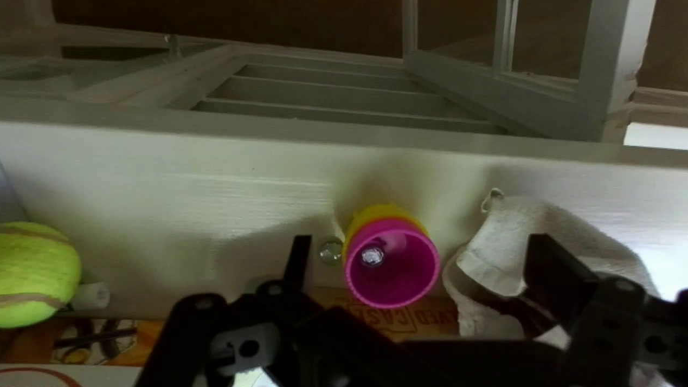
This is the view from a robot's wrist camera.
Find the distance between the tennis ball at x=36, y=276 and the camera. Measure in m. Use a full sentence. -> The range from the camera to the tennis ball at x=36, y=276 is 0.224 meters.
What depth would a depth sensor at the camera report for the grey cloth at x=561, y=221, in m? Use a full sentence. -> The image puts the grey cloth at x=561, y=221 at a depth of 0.269 meters.
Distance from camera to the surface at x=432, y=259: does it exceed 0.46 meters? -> No.
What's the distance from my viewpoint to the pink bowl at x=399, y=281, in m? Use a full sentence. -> Along the camera's viewing axis, the pink bowl at x=399, y=281 is 0.256 meters out.
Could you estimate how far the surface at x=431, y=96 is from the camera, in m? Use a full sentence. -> The surface at x=431, y=96 sits 0.933 meters from the camera.
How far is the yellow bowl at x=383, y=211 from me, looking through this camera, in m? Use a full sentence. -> The distance between the lens and the yellow bowl at x=383, y=211 is 0.261 meters.
